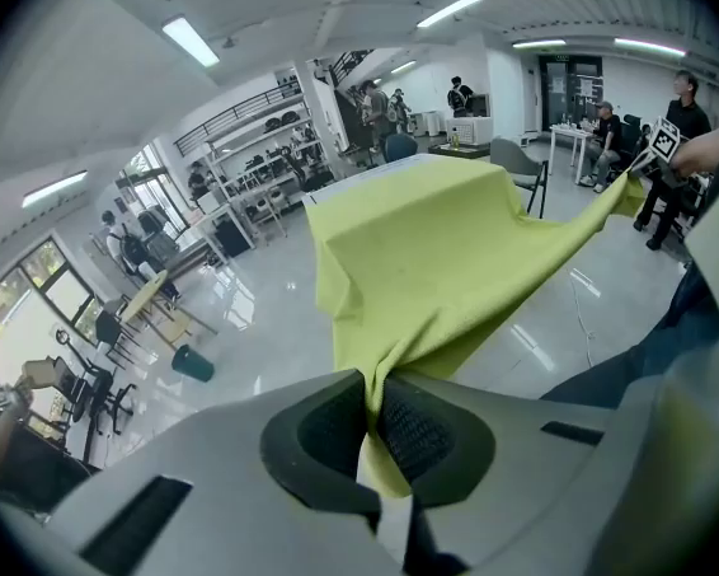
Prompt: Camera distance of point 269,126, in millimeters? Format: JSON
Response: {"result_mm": 2966}

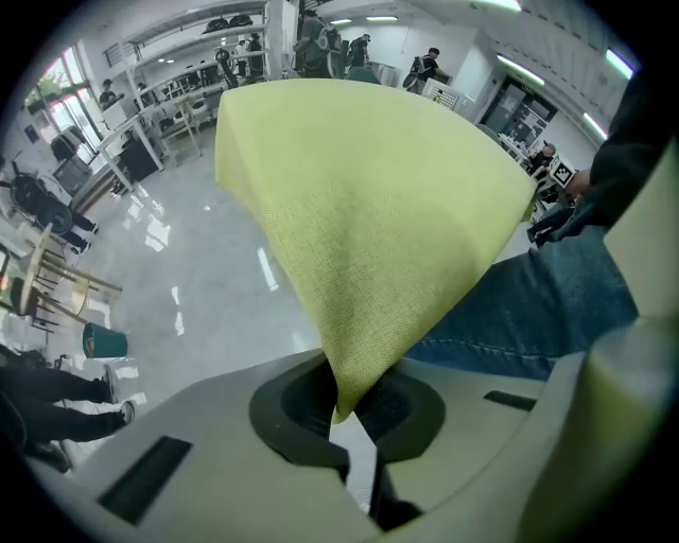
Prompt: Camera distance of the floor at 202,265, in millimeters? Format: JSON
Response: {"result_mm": 1026}

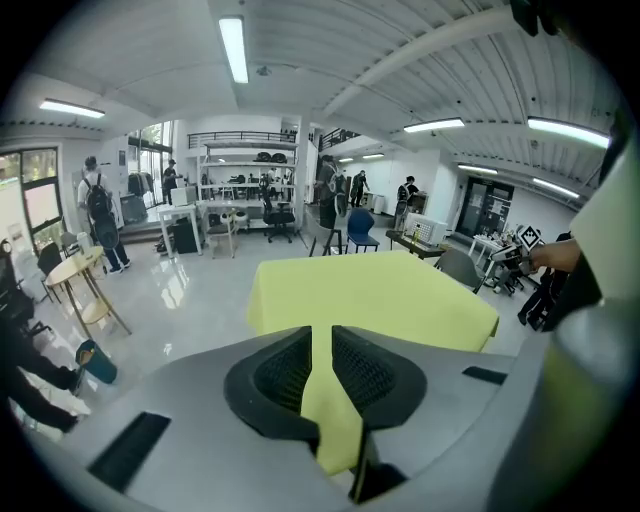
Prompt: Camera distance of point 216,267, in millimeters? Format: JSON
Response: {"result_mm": 2174}

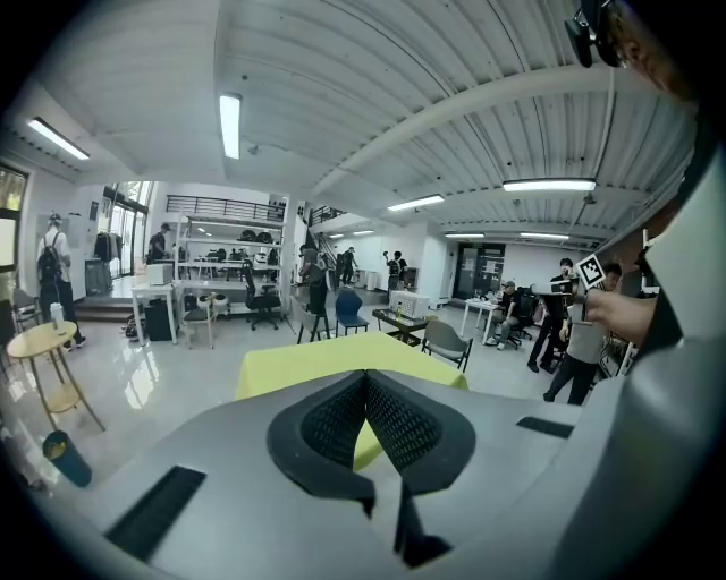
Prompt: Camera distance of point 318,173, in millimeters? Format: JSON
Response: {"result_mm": 3460}

